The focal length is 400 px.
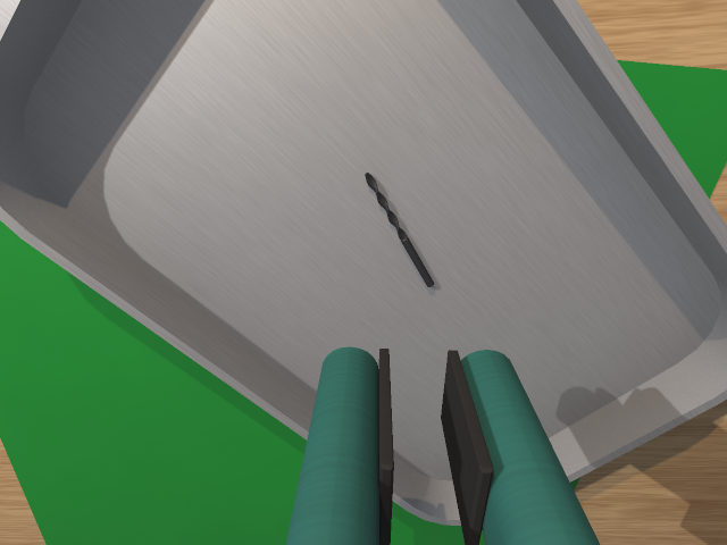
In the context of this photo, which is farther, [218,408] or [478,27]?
[218,408]

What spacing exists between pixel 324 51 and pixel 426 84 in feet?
0.114

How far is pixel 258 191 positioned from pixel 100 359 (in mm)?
119

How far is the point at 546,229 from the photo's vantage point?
0.152m

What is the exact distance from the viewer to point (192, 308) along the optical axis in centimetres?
16.9

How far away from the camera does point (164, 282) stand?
167mm

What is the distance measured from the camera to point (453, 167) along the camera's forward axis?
0.468 feet

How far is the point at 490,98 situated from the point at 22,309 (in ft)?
0.702

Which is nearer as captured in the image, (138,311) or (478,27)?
(478,27)

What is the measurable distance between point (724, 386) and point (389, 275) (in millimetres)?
138

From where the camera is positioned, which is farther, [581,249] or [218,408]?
[218,408]

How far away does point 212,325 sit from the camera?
0.172 m

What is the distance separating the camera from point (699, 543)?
23.4 cm

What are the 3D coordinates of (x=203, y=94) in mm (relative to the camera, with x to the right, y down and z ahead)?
(-54, -60, 135)

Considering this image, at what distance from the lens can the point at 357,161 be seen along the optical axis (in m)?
0.143

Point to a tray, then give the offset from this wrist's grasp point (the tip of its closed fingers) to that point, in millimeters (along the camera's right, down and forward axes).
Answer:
[291, 239], offset (-41, -40, 62)

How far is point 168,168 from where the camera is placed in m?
0.146

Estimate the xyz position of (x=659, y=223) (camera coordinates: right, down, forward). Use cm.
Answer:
(11.1, -1.8, 14.9)
